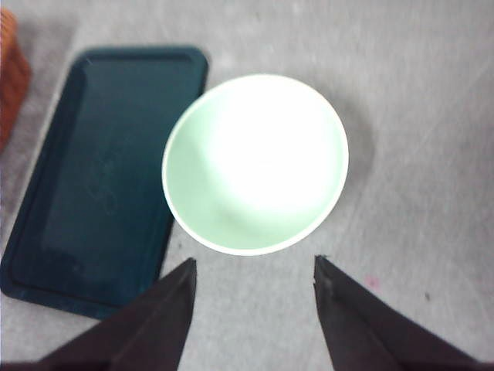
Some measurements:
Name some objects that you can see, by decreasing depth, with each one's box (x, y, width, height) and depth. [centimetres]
brown wicker basket: [0, 7, 31, 144], 38.0 cm
dark green tray: [0, 47, 207, 271], 32.1 cm
light green bowl: [162, 75, 186, 180], 30.6 cm

